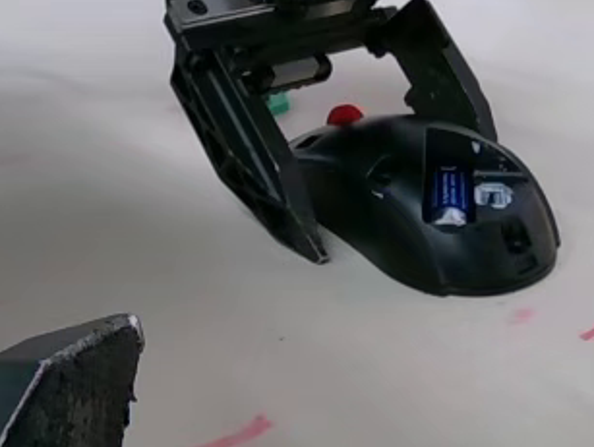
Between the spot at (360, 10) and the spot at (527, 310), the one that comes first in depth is the spot at (527, 310).
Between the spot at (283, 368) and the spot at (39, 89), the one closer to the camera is the spot at (283, 368).
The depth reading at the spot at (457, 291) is 22.2 cm.
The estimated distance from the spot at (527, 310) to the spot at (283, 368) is 7.3 cm.
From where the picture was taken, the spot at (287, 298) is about 22.0 cm away.
